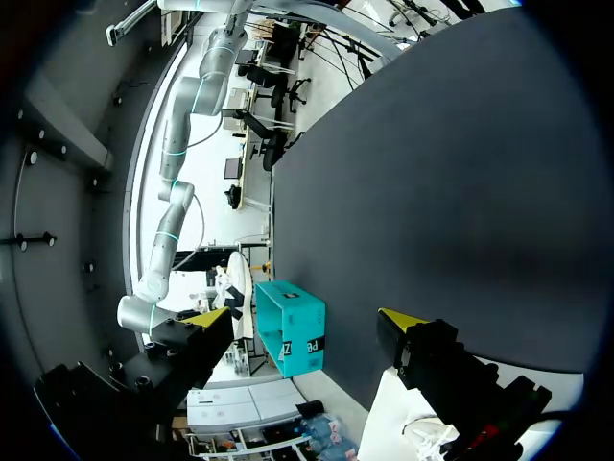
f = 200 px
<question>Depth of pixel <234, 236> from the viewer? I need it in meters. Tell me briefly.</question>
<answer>It's roughly 3.23 metres from the lens.</answer>
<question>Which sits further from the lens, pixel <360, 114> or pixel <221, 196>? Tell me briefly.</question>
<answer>I think pixel <221, 196>.</answer>
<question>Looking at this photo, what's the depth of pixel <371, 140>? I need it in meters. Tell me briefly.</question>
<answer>0.47 metres.</answer>
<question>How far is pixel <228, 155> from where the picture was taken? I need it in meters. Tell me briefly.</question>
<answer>Estimated at 3.18 metres.</answer>
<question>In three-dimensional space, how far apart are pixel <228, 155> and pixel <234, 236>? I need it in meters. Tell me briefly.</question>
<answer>Approximately 1.44 metres.</answer>
